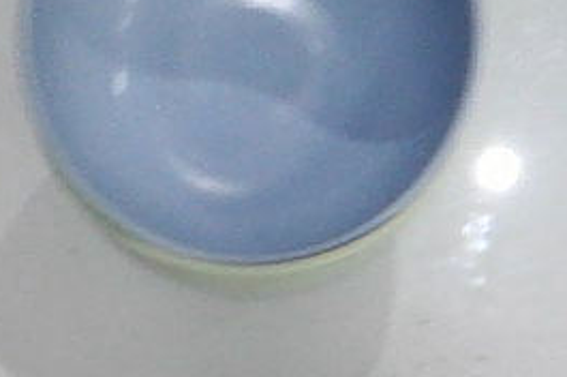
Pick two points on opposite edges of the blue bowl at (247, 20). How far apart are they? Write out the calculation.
Physical size ≈ 13.1 cm
Edges: (26, 46), (471, 46)
Size in the image = 471 - 26 = 445 px
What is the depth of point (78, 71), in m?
0.333
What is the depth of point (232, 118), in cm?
36.0
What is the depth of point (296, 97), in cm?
36.2
